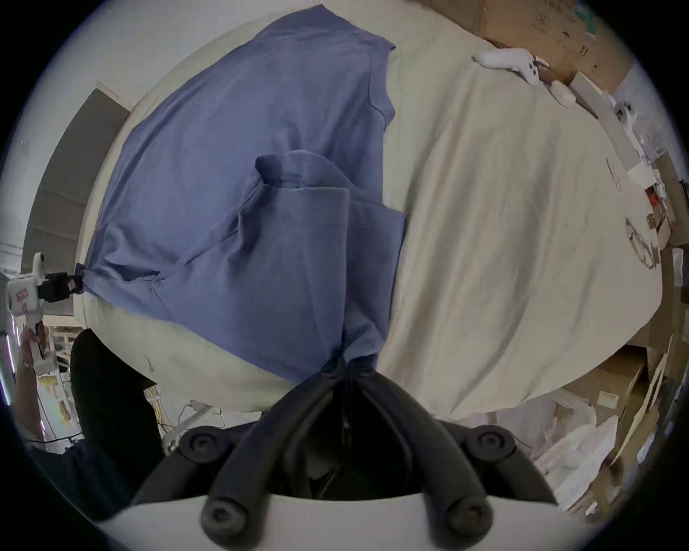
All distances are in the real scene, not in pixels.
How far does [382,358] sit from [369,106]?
204 millimetres

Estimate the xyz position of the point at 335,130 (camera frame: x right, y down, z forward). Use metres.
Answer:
(-0.008, -0.122, 0.142)

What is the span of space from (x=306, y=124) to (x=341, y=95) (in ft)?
0.15

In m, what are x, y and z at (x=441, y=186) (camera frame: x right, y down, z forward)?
(0.070, -0.064, 0.127)

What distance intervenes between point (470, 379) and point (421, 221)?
0.12 metres

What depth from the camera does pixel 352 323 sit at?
114 millimetres

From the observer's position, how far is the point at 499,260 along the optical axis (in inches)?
4.66

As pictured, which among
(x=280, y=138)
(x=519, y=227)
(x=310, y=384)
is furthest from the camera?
(x=280, y=138)

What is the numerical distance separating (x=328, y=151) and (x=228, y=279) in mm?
129

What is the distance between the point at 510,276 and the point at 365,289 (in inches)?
4.29

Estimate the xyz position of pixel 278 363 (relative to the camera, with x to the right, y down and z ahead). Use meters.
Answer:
(-0.047, 0.063, 0.133)

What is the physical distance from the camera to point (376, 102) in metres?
0.14

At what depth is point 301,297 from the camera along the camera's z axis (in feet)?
0.43

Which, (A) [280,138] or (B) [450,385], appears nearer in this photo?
(B) [450,385]

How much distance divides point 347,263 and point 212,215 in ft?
0.44

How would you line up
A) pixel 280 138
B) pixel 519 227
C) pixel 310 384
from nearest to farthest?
pixel 310 384
pixel 519 227
pixel 280 138

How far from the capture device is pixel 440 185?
0.418 feet

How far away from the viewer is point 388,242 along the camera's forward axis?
0.13 metres

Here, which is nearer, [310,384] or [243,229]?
[310,384]

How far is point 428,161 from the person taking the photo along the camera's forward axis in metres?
0.13

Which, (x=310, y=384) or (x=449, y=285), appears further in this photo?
(x=449, y=285)

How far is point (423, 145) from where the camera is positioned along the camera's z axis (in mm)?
133

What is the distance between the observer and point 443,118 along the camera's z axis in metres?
0.13
